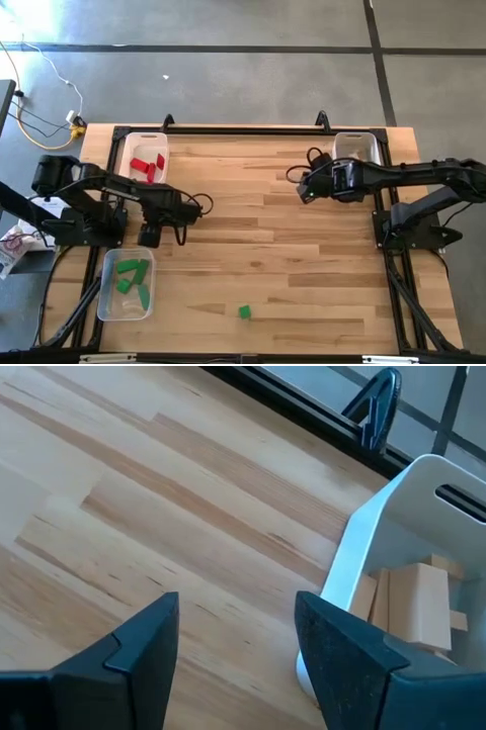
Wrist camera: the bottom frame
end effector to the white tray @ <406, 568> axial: 15.2 cm.
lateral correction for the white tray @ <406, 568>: Right.
